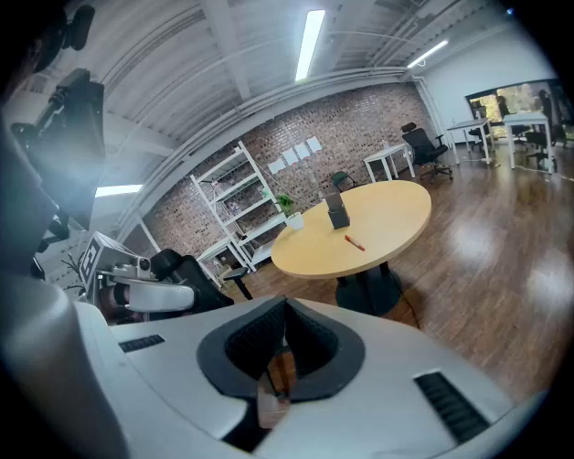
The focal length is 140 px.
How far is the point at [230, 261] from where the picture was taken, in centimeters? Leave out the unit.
289.4
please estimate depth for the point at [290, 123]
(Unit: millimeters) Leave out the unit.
2271
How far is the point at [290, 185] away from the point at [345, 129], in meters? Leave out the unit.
1.687
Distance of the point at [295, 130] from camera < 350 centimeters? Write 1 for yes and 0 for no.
1
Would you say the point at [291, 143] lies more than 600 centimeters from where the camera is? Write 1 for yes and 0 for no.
0
